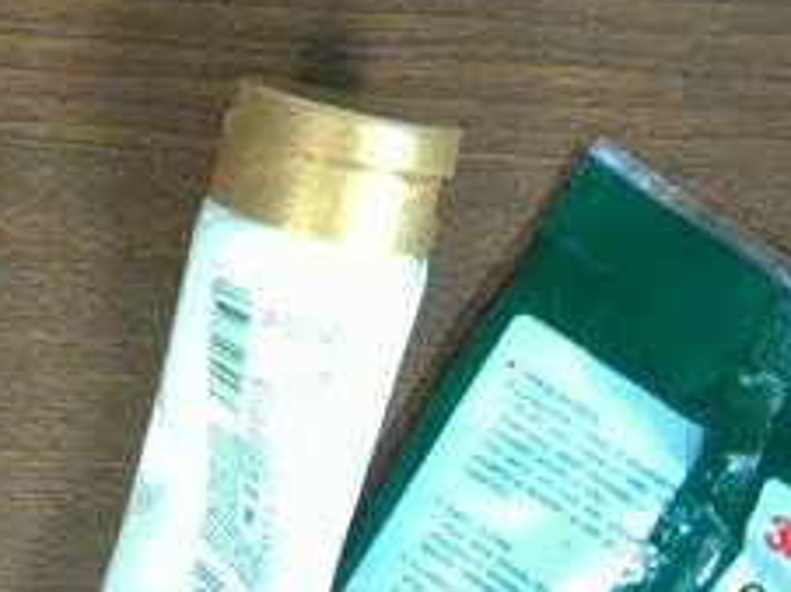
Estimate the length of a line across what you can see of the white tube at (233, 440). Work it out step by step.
Actual size ≈ 4.5 cm
Endpoints: (151, 419), (361, 475)
Size in pixels = sqrt((361 - 151)^2 + (475 - 419)^2) = 217 px
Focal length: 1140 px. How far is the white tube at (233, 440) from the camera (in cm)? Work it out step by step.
Distance = focal length * actual size / size in pixels = 1140 * 4.5 / 217 = 23.6 cm
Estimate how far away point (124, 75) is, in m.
0.267
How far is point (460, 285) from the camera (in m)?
0.269
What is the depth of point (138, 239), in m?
0.268
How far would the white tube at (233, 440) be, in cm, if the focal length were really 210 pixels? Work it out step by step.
Distance = focal length * actual size / size in pixels = 210 * 4.5 / 217 = 4.4 cm
